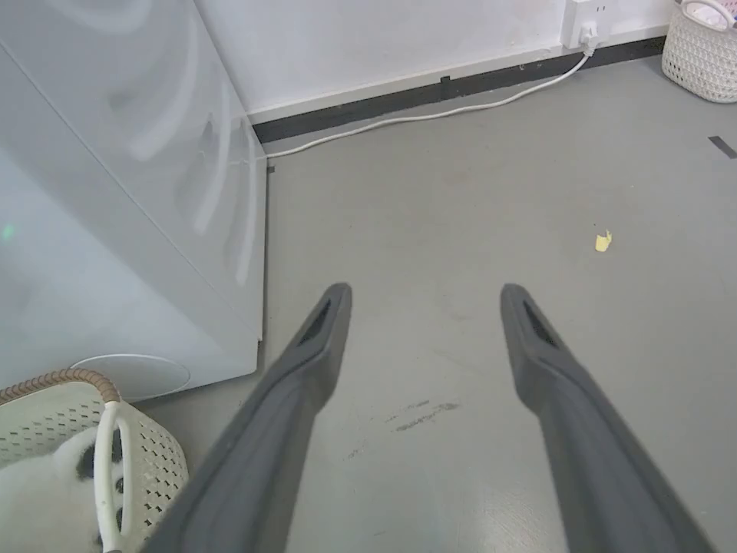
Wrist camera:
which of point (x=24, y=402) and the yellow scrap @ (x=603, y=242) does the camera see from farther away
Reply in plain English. Measured from the camera, the farther of point (x=24, y=402) and the yellow scrap @ (x=603, y=242) is the yellow scrap @ (x=603, y=242).
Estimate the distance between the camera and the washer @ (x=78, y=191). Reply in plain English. The depth of the washer @ (x=78, y=191) is 260 millimeters.
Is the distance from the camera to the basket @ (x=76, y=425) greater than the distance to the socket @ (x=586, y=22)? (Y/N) N.
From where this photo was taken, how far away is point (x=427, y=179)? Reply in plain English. Point (x=427, y=179) lies at roughly 661 millimeters from the camera.
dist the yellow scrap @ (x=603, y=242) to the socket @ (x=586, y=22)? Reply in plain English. From the yellow scrap @ (x=603, y=242) to the socket @ (x=586, y=22) it is 479 millimeters.
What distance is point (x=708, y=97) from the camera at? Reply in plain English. The camera is separated from point (x=708, y=97) by 643 millimeters.
